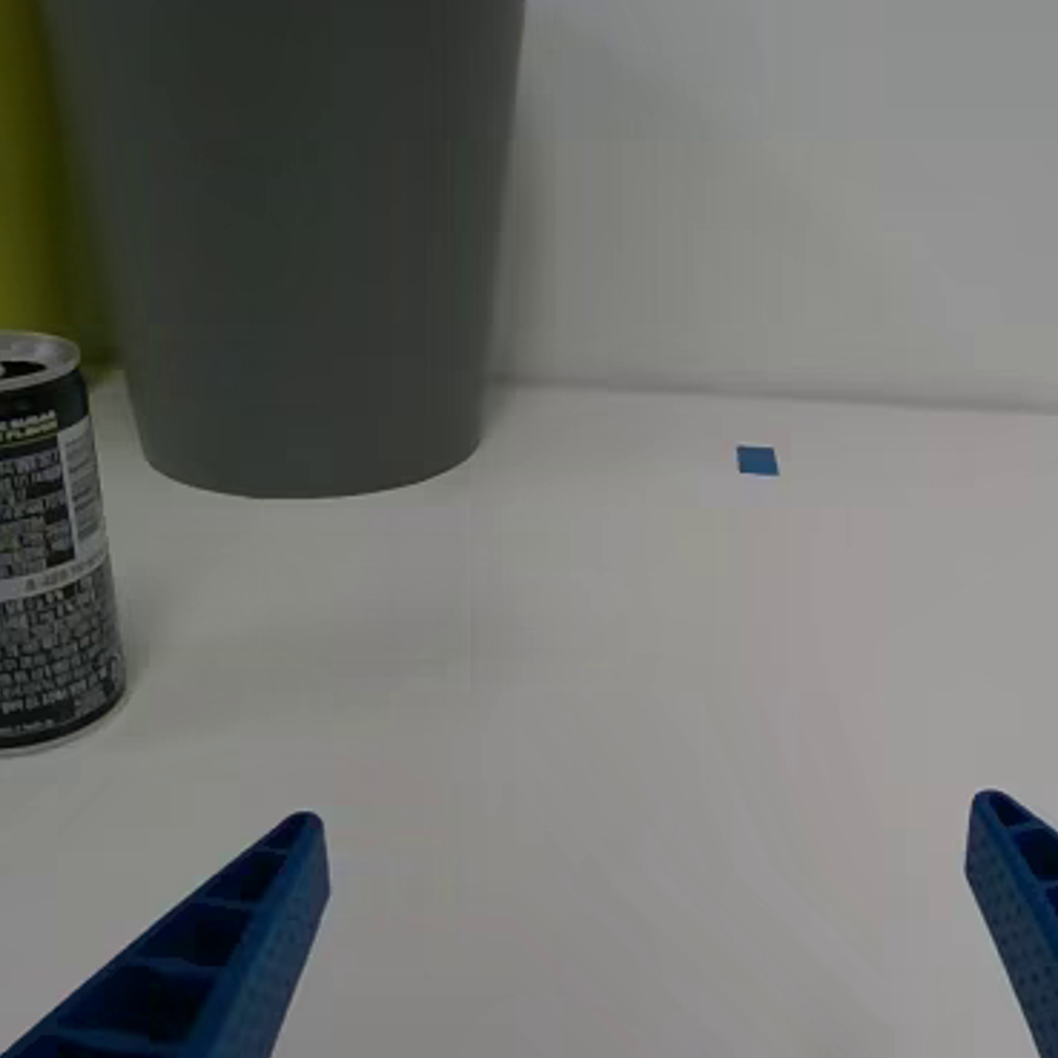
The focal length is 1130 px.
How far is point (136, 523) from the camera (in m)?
0.445
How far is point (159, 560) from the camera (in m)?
0.416
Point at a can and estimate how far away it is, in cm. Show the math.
Position in the image: (38, 586)
Endpoints: (45, 336), (45, 741)
Size in the image = 741 − 336 = 405 px
True size ≈ 10.9 cm
Distance from the camera = focal length × true size ÷ size in the image = 1130 × 10.9 ÷ 405 = 30.4 cm
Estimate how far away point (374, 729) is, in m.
0.326
